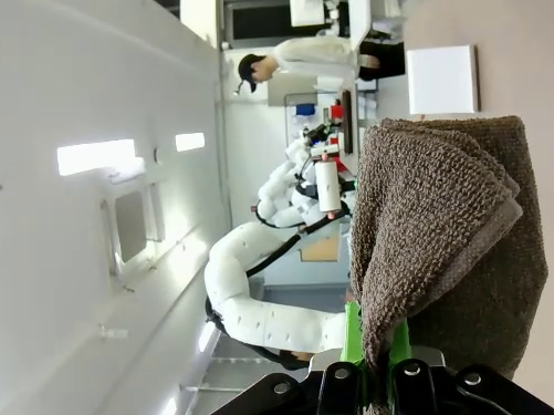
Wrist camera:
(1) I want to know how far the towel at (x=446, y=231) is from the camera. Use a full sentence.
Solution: The camera is separated from the towel at (x=446, y=231) by 0.1 m.
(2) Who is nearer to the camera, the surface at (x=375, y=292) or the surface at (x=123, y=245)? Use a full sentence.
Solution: The surface at (x=375, y=292) and the surface at (x=123, y=245) differ in depth, and the closer of them is the surface at (x=375, y=292).
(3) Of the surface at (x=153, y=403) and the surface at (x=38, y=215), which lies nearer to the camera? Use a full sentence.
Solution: Comparing the surface at (x=153, y=403) with the surface at (x=38, y=215), the nearer to the camera is the surface at (x=38, y=215).
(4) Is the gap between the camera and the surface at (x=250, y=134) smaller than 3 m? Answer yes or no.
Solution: No
